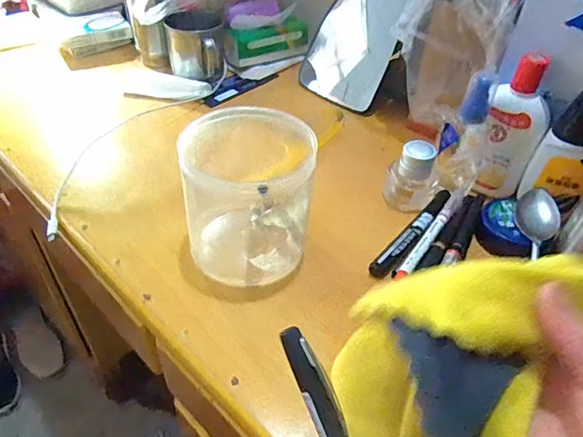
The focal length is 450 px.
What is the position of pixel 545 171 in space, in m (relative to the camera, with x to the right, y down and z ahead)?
(0.249, -0.046, 0.459)

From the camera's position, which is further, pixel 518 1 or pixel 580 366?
pixel 518 1

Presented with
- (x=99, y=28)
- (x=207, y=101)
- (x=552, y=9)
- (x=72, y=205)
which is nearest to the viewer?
(x=552, y=9)

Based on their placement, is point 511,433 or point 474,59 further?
point 474,59

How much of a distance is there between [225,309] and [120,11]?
0.610 m

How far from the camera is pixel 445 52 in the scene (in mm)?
513

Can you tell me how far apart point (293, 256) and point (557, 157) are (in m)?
0.272

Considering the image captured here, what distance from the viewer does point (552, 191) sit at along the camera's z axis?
46.1 cm

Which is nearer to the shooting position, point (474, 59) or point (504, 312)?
point (504, 312)

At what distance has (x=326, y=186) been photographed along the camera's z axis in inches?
20.50

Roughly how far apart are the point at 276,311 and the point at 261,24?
0.473 meters

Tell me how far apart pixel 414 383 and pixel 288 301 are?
0.165m

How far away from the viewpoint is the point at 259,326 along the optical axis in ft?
1.237

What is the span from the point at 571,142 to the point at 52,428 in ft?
3.724

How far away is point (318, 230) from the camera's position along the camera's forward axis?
0.466m

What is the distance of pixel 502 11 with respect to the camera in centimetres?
43.9

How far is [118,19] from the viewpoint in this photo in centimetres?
73.9

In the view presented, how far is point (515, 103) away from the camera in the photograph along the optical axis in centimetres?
44.5

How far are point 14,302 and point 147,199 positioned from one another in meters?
0.860

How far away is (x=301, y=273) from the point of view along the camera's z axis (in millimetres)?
422

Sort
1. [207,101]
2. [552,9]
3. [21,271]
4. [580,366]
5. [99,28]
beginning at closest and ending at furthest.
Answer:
[580,366]
[552,9]
[207,101]
[99,28]
[21,271]

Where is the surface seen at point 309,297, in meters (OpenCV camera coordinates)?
(0.016, 0.070, 0.402)

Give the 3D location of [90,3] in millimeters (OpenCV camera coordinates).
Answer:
(-360, -385, 779)
